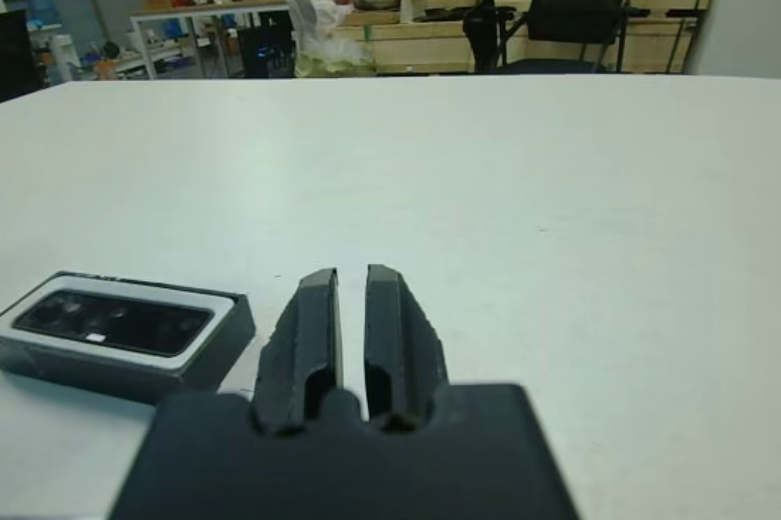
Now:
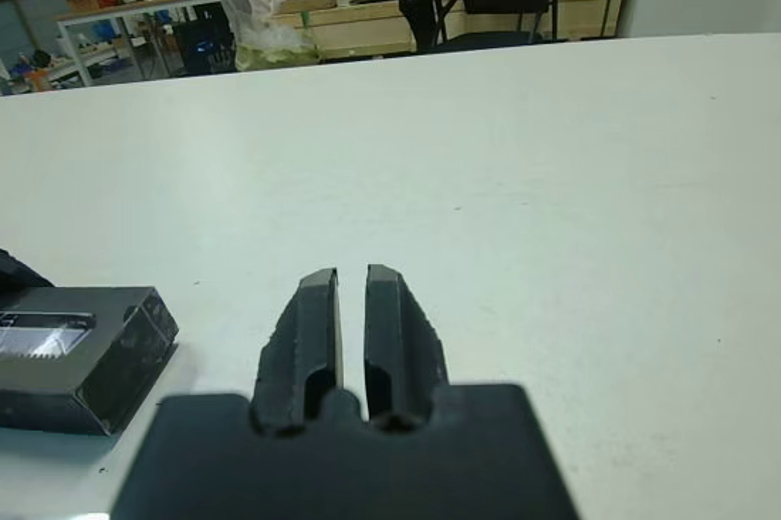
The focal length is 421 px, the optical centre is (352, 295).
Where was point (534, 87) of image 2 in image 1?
[613, 116]
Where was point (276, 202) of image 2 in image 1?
[350, 206]
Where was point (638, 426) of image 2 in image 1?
[741, 471]
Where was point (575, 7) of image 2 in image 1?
[643, 42]
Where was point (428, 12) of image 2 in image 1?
[491, 34]
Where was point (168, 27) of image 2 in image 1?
[232, 31]
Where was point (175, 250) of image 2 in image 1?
[253, 243]
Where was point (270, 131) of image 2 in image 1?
[342, 137]
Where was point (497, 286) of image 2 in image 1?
[585, 312]
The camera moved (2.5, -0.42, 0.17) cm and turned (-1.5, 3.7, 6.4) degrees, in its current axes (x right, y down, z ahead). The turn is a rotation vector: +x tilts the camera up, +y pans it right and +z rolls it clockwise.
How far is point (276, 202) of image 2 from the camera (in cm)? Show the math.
Match in image 1: (350, 206)
Lens distortion: small
With the camera's turn undone = (350, 206) rotated by (1.5, -3.7, -6.4) degrees = (312, 196)
Disparity in x = 312 - 276 = 36 px
Pixels from centre = 312 - 352 = -40 px
Depth = (focal length * move right - pixels from centre * move ahead) / disparity = (421 * 2.5 - (-40) * 0.17) / 36 = (1052.5 - (-6.8)) / 36 = 1059.3 / 36 = 29.4 cm
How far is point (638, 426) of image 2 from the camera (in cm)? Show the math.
Match in image 1: (741, 471)
Lens distortion: too large to triangulate
Estimated depth ~ 13.0 cm
